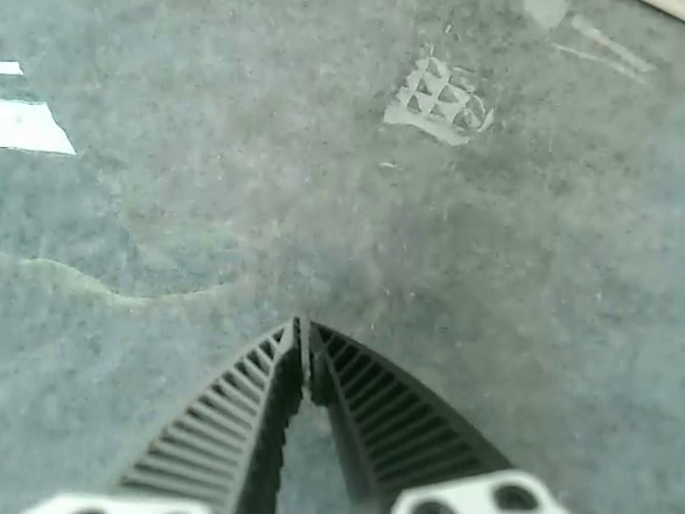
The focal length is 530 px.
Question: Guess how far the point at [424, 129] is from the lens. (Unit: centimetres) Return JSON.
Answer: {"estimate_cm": 17.7}

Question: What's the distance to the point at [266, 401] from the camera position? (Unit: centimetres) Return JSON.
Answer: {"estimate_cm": 10.1}

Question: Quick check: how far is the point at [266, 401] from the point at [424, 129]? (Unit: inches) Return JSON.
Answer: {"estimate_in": 4.4}

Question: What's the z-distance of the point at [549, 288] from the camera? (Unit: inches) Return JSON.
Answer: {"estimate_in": 6.6}

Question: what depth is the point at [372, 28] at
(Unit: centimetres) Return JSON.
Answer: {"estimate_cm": 18.6}

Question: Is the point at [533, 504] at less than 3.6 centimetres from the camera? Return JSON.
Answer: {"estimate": false}

